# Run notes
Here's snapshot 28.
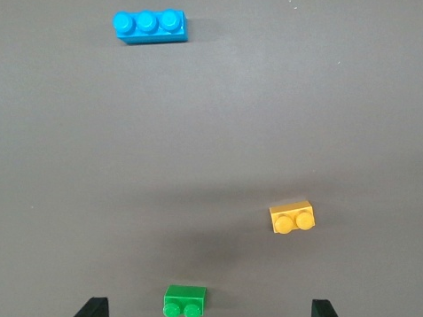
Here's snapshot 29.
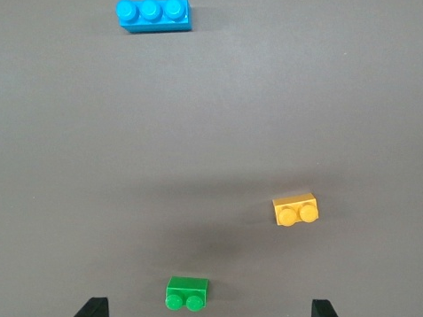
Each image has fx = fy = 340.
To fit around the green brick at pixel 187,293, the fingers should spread 6 centimeters.
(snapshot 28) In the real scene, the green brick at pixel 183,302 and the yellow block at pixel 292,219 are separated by 22 centimeters, point to point.
